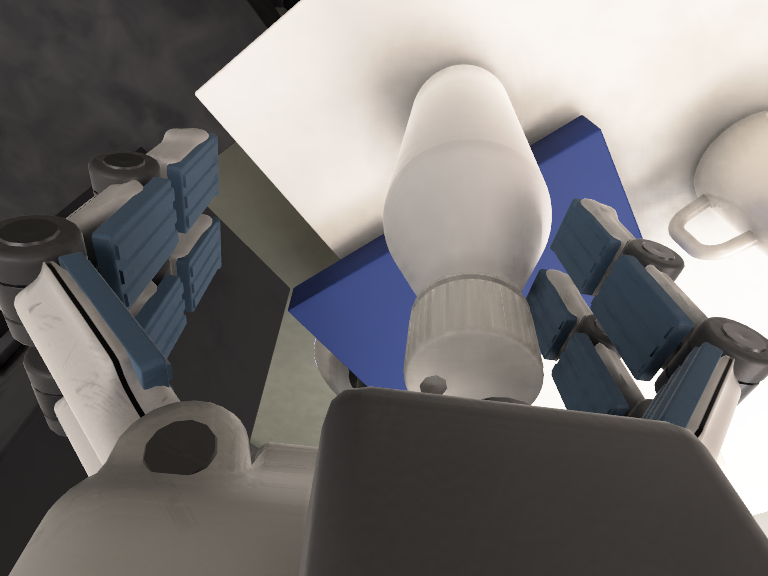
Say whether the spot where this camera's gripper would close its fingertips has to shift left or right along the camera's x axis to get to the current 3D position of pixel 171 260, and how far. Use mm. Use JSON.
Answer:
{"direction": "left", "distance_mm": 62}

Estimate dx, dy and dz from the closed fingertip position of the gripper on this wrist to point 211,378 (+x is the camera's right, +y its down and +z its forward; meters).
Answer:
(-0.087, 0.061, 0.073)

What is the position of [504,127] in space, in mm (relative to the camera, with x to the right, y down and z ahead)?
(52, -69, 192)

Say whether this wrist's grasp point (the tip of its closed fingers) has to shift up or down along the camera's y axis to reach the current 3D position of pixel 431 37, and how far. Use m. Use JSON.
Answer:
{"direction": "up", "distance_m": 0.151}

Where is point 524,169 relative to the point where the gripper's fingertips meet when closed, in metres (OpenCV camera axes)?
(0.050, -0.027, 0.016)

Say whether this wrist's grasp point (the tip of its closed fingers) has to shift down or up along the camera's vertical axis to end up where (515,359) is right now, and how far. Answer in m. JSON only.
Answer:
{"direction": "down", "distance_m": 0.034}

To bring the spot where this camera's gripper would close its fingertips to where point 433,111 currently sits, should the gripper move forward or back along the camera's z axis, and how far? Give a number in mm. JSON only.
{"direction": "forward", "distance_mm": 71}

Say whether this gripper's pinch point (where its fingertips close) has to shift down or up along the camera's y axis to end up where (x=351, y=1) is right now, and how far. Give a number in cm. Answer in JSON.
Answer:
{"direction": "up", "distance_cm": 16.7}

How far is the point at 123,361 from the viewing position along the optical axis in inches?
2.44

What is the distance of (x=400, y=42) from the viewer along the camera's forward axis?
11.84 inches

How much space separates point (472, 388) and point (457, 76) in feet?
0.713

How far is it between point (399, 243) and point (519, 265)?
0.148ft

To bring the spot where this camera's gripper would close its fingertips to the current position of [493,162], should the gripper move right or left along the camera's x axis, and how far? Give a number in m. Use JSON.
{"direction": "right", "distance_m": 0.038}

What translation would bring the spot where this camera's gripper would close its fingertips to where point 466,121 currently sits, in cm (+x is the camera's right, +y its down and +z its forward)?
(3.3, -5.4, 4.0)

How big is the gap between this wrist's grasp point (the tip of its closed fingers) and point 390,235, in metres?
0.030

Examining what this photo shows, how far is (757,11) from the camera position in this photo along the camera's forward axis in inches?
11.49

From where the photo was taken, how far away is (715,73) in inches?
12.36

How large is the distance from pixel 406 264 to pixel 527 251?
1.65 inches

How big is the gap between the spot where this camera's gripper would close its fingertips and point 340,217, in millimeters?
236

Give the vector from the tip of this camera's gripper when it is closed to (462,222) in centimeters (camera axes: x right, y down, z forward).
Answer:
(2.4, -0.5, -0.3)
